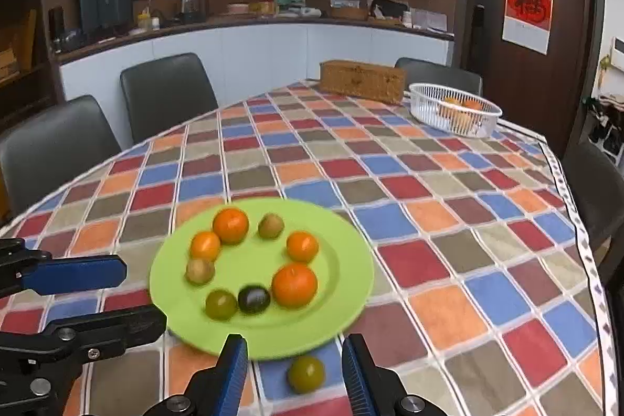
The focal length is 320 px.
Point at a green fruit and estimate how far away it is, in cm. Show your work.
Position in the image: (305, 375)
Opposite edges: (287, 374), (325, 374)
Apparent size = 325 - 287 = 38 px
Actual size ≈ 2.8 cm
Distance from the camera = focal length * actual size / apparent size = 320 * 2.8 / 38 = 23.6 cm
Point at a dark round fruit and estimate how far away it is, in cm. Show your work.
Position in the image: (253, 300)
Opposite edges: (237, 299), (270, 299)
Apparent size = 270 - 237 = 33 px
Actual size ≈ 2.8 cm
Distance from the camera = focal length * actual size / apparent size = 320 * 2.8 / 33 = 27.2 cm
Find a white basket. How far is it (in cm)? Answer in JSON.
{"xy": [434, 105], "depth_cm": 66.4}
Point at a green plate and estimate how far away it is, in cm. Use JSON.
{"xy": [279, 333], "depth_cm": 25.6}
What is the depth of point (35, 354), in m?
0.084
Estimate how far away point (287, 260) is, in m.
0.335
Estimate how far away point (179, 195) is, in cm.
44.8
